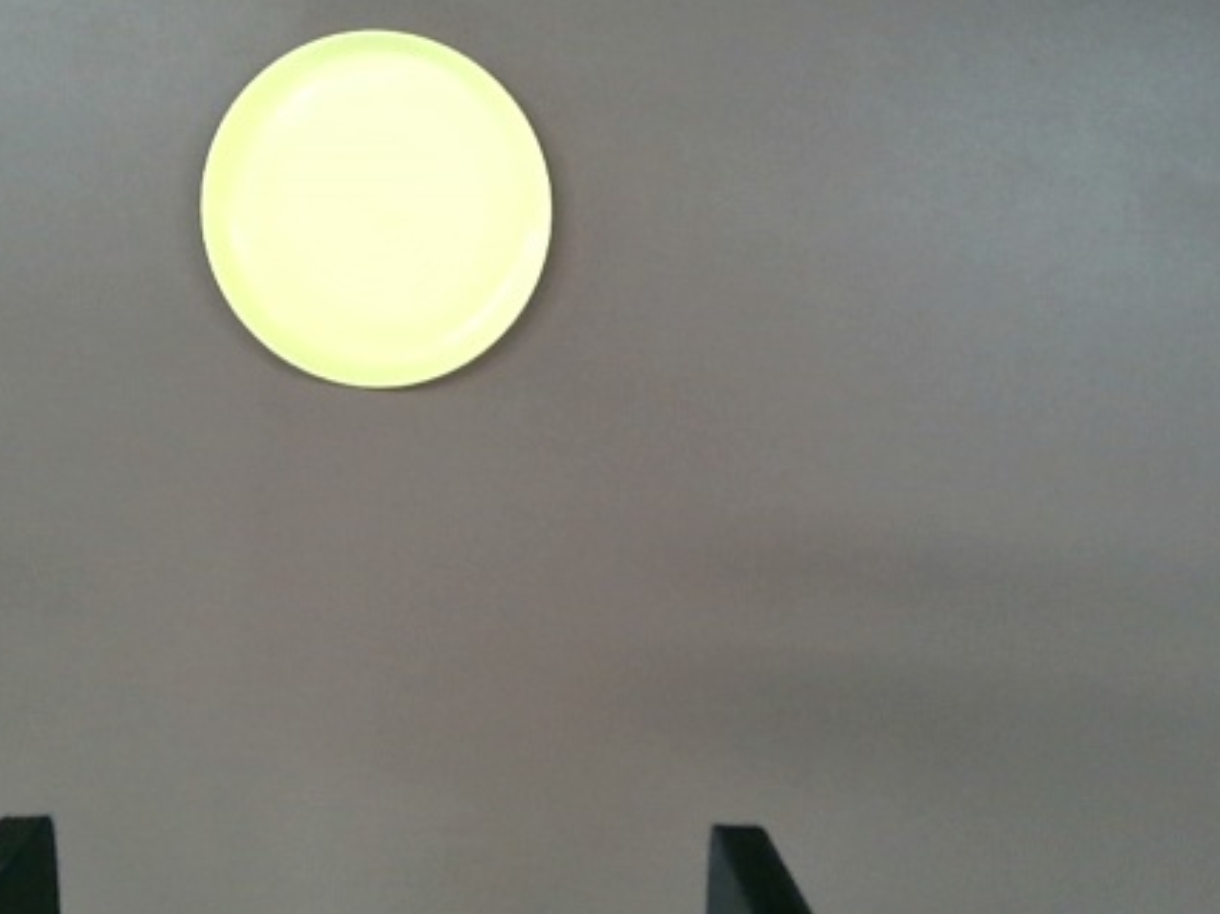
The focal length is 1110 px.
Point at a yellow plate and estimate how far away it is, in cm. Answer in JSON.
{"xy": [375, 195], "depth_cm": 59.6}
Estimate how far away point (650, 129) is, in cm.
59.1
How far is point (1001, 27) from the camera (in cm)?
57.7
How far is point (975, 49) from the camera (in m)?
0.58
